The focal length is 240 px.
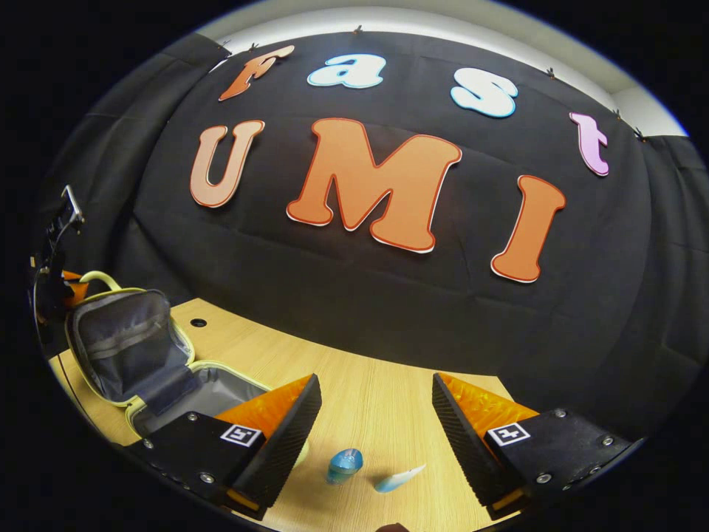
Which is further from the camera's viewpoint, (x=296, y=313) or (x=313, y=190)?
(x=296, y=313)

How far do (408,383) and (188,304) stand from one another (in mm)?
755

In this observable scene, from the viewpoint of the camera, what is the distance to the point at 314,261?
0.58m

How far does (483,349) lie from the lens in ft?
1.88

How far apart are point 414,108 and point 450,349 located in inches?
29.02

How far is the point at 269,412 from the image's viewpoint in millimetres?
92

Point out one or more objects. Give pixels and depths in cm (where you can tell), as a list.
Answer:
- table (371, 399): 47.5 cm
- small tube (399, 478)
- blue bottle (345, 465)
- open suitcase (128, 347)

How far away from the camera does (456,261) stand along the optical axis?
51.7 centimetres

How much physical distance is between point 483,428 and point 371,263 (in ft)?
1.63

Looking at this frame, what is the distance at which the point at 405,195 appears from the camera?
0.50m

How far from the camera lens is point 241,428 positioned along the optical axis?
67mm

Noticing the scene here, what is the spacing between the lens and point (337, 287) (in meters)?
0.59

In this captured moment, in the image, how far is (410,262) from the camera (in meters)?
0.54

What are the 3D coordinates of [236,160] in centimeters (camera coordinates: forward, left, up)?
(56.3, 34.2, 33.9)

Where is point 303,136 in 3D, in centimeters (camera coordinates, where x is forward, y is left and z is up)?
(52.4, 13.7, 37.7)

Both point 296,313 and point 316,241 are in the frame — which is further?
point 296,313

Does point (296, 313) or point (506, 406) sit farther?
point (296, 313)

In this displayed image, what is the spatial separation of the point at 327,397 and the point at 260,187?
1.969ft
